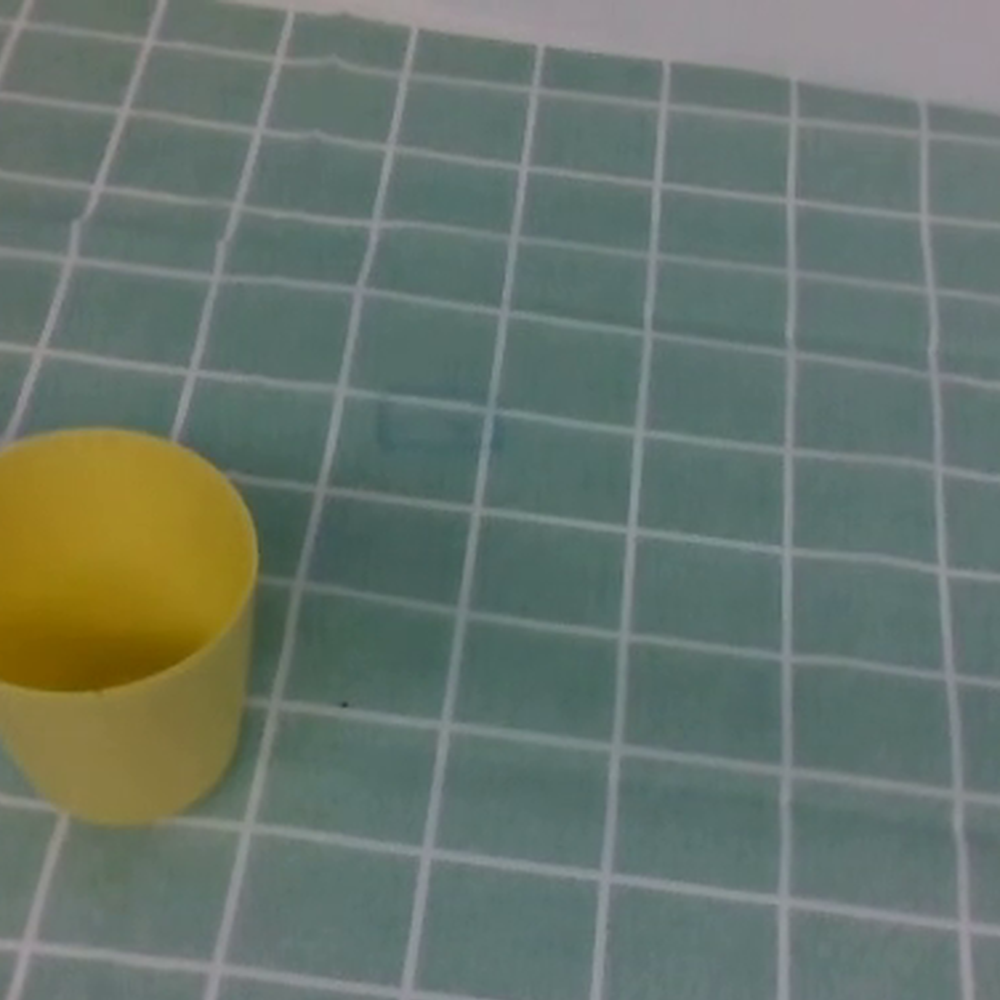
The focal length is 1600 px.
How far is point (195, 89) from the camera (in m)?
0.60
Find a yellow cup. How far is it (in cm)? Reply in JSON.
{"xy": [83, 565], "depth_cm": 42.1}
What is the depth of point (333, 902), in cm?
42.4
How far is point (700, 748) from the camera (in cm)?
46.1
